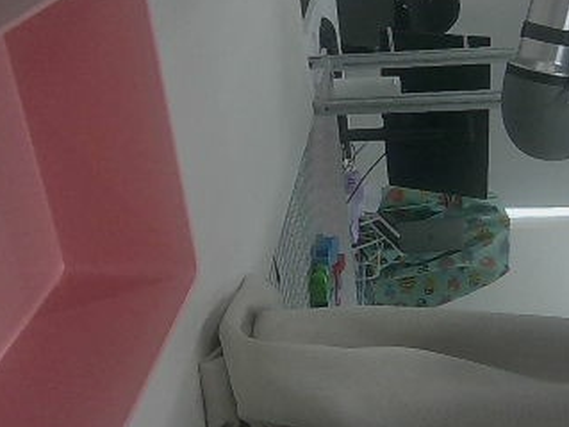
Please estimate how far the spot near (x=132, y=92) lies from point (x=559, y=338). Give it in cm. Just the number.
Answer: 62.7
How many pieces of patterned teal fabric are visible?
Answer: There is one piece of patterned teal fabric.
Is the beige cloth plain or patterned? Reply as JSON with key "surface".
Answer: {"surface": "plain"}
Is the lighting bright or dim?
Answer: Rather dim
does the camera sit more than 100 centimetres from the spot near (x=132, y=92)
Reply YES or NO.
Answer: NO
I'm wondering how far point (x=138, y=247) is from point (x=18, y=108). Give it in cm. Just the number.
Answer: 12.7
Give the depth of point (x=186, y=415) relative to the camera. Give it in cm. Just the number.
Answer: 89.0
